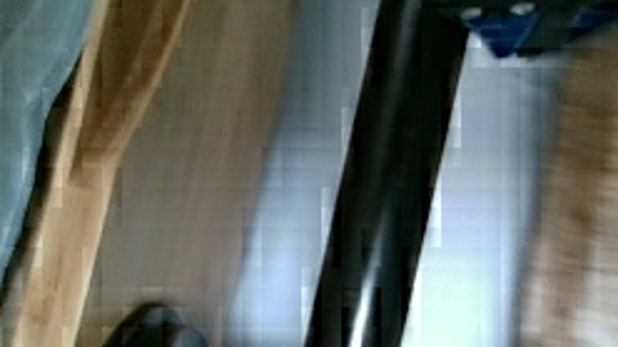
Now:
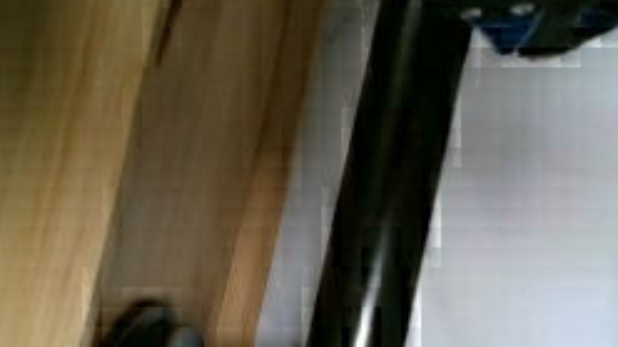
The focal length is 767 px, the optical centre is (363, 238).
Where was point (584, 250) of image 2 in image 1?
[439, 232]
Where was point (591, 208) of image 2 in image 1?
[447, 191]
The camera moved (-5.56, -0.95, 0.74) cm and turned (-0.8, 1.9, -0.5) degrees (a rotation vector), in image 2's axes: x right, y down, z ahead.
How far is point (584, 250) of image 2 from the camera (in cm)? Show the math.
In image 1: (439, 232)
Lens distortion: small
With the camera's turn undone = (439, 232) rotated by (0.8, -1.9, 0.5) degrees = (413, 222)
Parallax in x = 413 - 584 = -171 px
Pixels from centre = 413 - 363 = 50 px
Depth = (focal length * move right - pixels from centre * move ahead) / parallax = (767 * (-5.56) - 50 * 0.74) / (-171) = (-4264.52 - 37) / (-171) = -4301.52 / (-171) = 25.2 cm
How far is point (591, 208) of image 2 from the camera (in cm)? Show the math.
In image 1: (447, 191)
Lens distortion: small
With the camera's turn undone = (447, 191) rotated by (0.8, -1.9, 0.5) degrees = (422, 181)
Parallax in x = 422 - 591 = -169 px
Pixels from centre = 422 - 363 = 59 px
Depth = (focal length * move right - pixels from centre * move ahead) / parallax = (767 * (-5.56) - 59 * 0.74) / (-169) = (-4264.52 - 43.66) / (-169) = -4308.18 / (-169) = 25.5 cm
